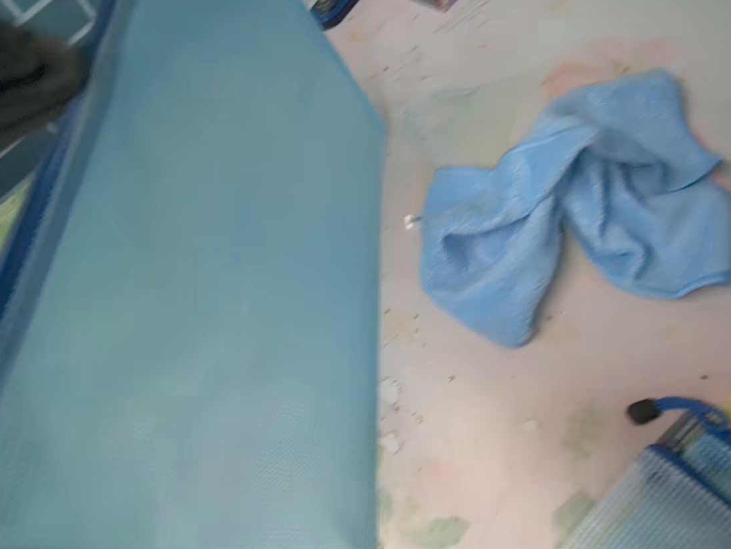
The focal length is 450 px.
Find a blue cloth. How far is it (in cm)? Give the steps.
Location: (606, 170)
Edges: (421, 256), (715, 166)
Size in the image = sqrt((715 - 421)**2 + (256 - 166)**2) = 307 px
Real size ~ 21.2 cm
Distance from the camera = focal length * real size / size in the image = 450 * 21.2 / 307 = 31.1 cm
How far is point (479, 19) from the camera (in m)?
0.44
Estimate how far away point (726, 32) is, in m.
0.37
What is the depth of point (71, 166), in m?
0.15
